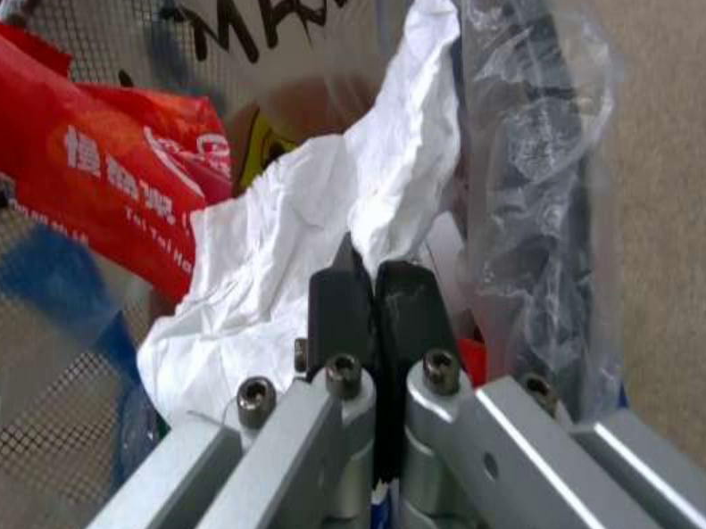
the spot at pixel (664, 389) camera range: 16 inches
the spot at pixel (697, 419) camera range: 16 inches
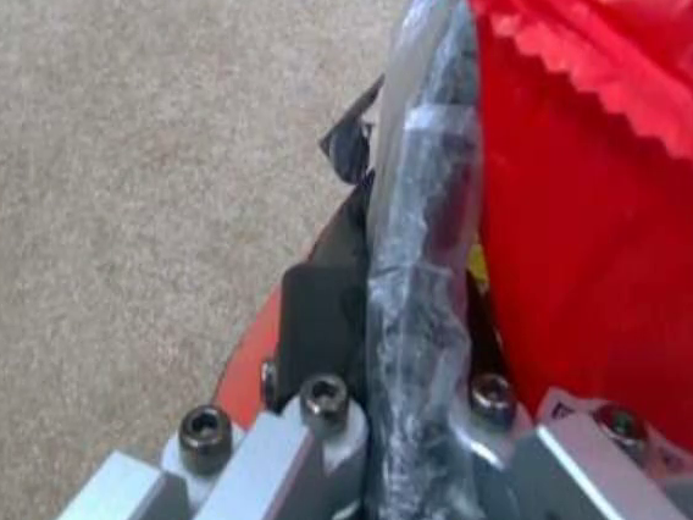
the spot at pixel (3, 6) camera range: 18 inches
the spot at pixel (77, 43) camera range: 18 inches
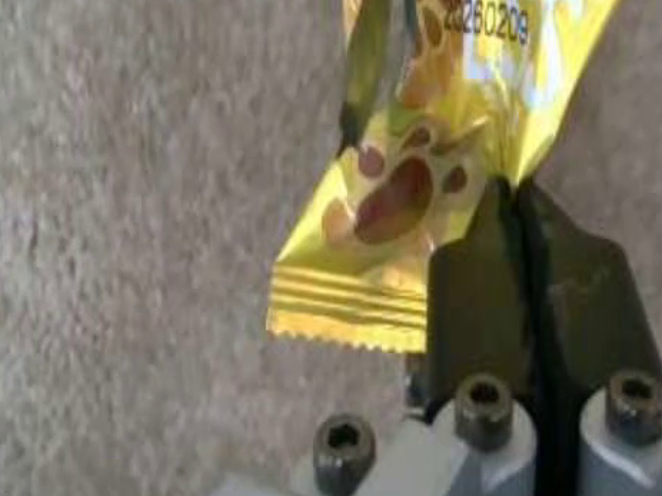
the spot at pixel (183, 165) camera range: 7 inches
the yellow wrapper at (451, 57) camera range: 5 inches
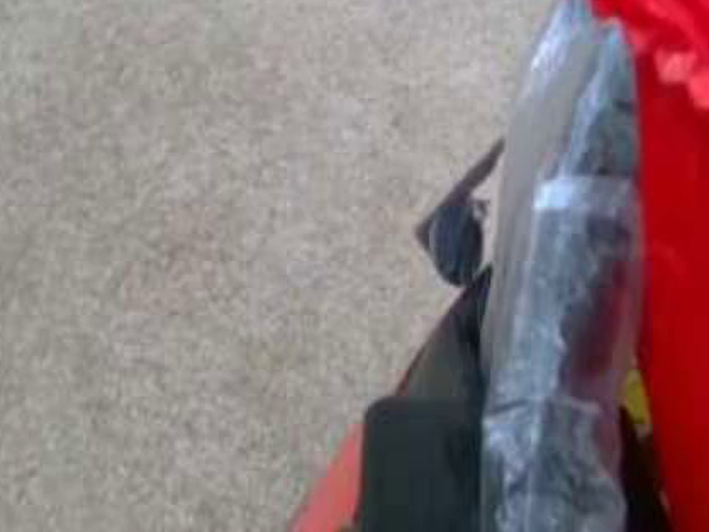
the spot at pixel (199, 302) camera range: 18 inches
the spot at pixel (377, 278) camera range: 19 inches
